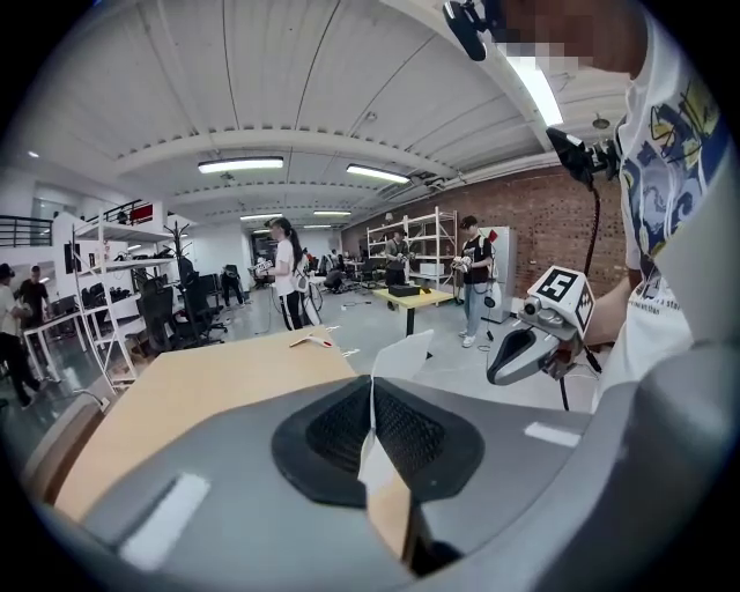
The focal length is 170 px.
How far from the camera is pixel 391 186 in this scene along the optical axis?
4.029 meters

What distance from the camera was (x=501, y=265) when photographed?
2.226 metres

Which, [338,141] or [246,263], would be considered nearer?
[338,141]

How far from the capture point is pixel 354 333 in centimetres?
255.6

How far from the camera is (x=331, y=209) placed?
16.917 ft

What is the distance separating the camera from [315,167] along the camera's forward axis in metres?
2.846

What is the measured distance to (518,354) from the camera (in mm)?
175

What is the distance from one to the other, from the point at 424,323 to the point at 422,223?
258.1cm

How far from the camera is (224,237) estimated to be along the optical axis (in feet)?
15.360

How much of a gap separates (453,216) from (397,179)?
1.456m

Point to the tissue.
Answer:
(398, 356)

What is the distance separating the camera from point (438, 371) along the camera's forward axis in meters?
1.605

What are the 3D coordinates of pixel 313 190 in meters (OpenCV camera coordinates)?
(-1.330, -2.525, 3.834)

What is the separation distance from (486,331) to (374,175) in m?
3.086

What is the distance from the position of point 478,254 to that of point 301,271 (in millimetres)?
2033

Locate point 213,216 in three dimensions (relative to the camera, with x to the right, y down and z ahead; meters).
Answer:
(-4.739, -2.325, 4.041)

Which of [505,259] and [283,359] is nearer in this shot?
[283,359]

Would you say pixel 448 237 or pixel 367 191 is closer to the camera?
pixel 448 237
